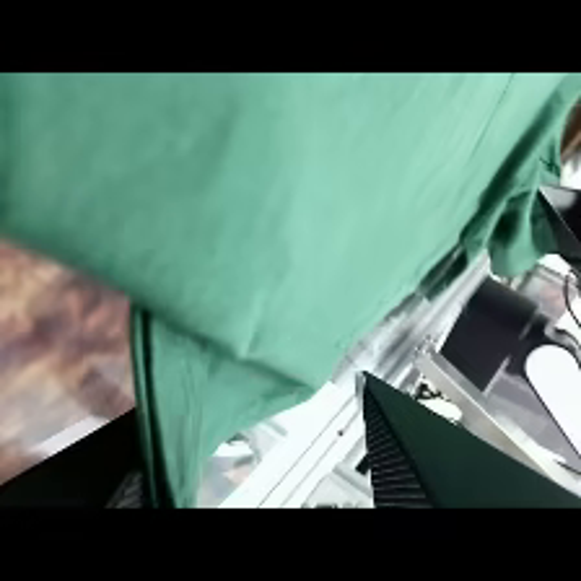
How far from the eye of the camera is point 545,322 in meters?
0.69

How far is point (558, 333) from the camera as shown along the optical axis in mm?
677

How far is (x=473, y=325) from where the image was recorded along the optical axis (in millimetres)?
702

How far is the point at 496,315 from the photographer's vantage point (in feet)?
2.30

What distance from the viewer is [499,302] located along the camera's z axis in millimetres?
701

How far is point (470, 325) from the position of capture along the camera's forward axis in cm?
70.3

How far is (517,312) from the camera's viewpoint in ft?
2.28
